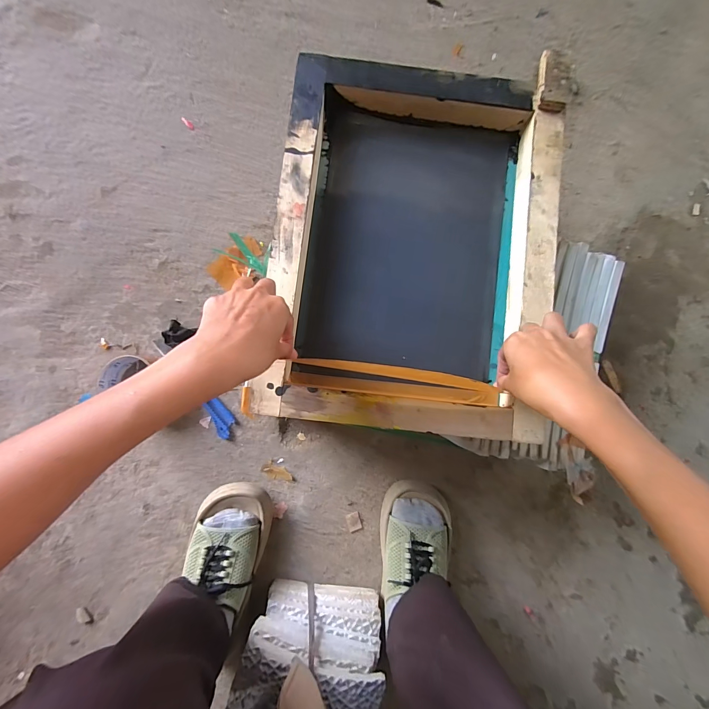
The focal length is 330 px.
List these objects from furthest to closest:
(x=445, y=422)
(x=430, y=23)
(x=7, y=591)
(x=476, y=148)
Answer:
(x=430, y=23) → (x=7, y=591) → (x=476, y=148) → (x=445, y=422)

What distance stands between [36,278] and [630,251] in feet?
3.196

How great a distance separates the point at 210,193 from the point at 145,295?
19.4 cm

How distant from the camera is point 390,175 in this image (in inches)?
16.66

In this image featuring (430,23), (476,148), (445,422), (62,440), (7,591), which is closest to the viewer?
(62,440)

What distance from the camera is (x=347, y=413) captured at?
13.97 inches

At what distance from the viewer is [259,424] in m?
0.517

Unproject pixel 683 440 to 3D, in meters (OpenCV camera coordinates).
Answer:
(0.550, 0.143, 0.557)

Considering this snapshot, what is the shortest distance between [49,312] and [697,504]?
0.758 meters

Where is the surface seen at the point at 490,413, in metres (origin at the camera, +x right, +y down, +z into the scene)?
(0.146, 0.063, 0.357)

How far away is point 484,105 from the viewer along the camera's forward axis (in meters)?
0.398

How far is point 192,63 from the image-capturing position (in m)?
0.559

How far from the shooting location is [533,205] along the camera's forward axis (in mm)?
380

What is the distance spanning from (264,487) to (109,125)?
63.0 centimetres

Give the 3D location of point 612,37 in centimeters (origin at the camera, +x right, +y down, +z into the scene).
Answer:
(47.3, -58.1, 61.1)

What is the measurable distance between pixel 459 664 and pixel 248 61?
34.43 inches

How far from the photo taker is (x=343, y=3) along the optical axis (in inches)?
23.06

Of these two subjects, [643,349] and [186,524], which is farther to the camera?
[643,349]

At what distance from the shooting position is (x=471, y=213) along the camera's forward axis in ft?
1.365

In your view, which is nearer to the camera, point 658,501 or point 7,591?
point 658,501

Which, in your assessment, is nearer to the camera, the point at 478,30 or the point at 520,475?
the point at 520,475

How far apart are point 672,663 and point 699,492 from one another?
606mm

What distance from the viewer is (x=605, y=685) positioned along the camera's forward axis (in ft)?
1.703
